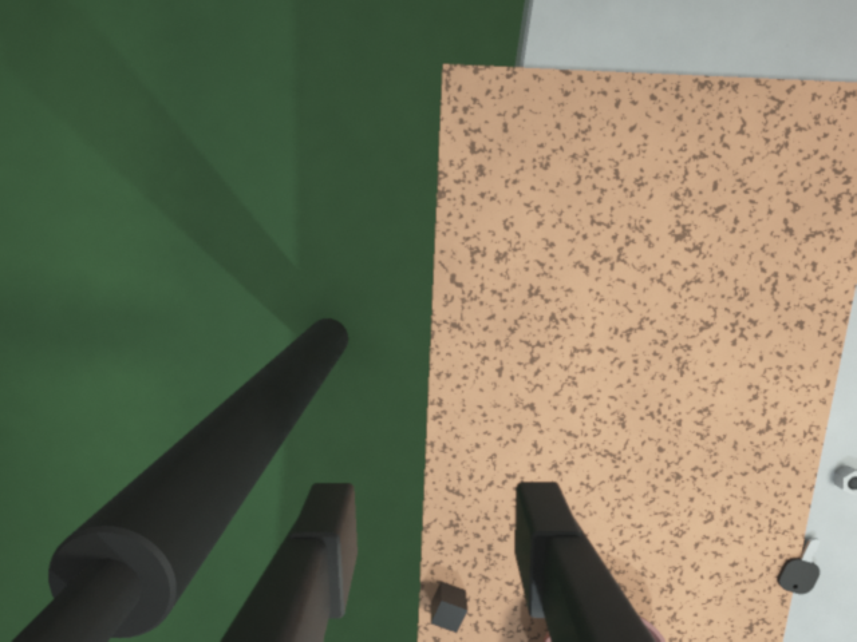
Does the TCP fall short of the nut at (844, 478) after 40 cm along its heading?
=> Nope.
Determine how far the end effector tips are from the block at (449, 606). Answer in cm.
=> 29.0 cm.
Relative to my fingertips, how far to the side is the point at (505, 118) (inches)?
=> Right 1.7 in.
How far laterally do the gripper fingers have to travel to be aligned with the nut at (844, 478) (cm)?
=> Right 28.5 cm.
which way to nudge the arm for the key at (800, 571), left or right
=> Right.
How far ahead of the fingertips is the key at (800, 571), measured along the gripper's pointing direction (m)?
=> 0.222 m.
